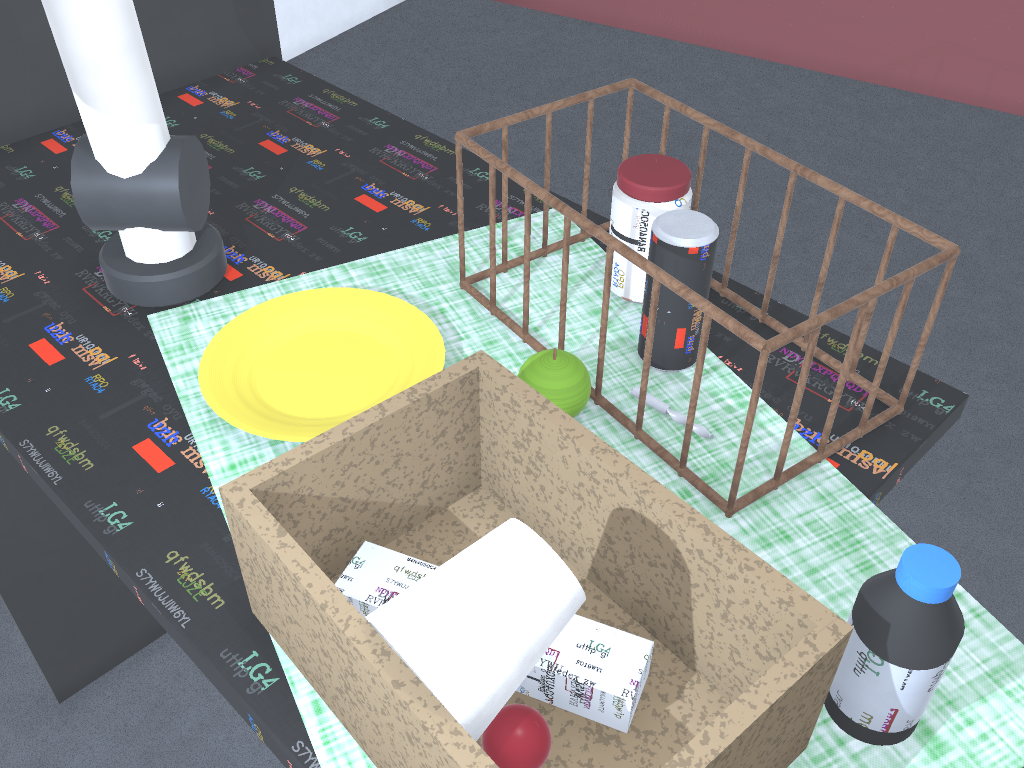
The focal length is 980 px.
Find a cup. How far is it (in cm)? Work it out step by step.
Location: (482, 621)
Edge pixels: (420, 679), (557, 556)
Apparent span = √((557 - 420)² + (679 - 556)²) = 184 px
Actual span ≈ 9.0 cm
Depth = focal length · actual span / apparent span = 980 · 9.0 / 184 = 47.9 cm
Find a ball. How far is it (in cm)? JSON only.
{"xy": [518, 738], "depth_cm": 53.9}
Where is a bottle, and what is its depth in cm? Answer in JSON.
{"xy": [897, 647], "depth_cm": 52.4}
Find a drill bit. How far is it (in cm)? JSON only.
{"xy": [673, 414], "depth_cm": 79.3}
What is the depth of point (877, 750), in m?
0.579
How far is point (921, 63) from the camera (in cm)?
345.7
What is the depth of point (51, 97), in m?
1.166
